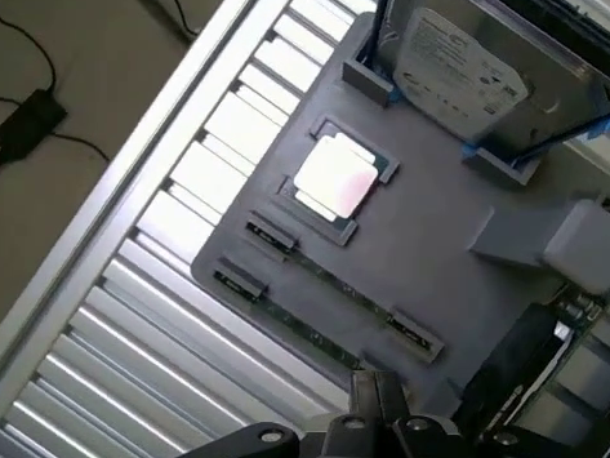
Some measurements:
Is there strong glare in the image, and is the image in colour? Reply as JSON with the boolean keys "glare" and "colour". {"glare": true, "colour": true}
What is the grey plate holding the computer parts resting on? The grey plate is resting on a slatted silver metal surface.
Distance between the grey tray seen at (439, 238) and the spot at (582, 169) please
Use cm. 10.3
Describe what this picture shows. A robot gripper is above a grey plate holding computer parts, including a processor, two memory sticks and a hard drive, on a ribbed metal surface.
